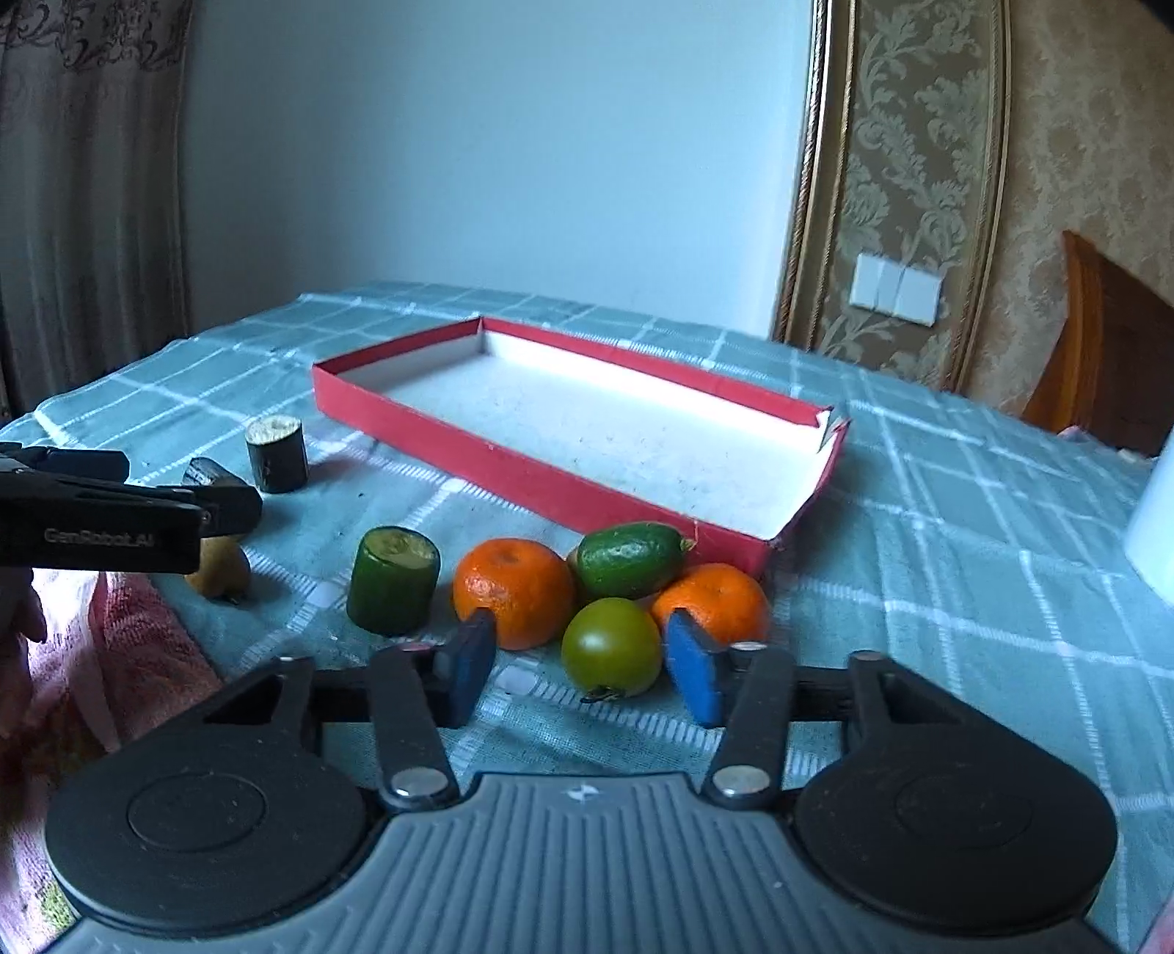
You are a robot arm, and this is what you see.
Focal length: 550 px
Suppose you trimmed away the right half of the picture. Would most of the cut green stub at (393, 580) remain?

Yes.

To help a person at the camera spot the green oval fruit at (633, 560), should I tell them it's right or left of the cut green stub at (393, 580)?

Right.

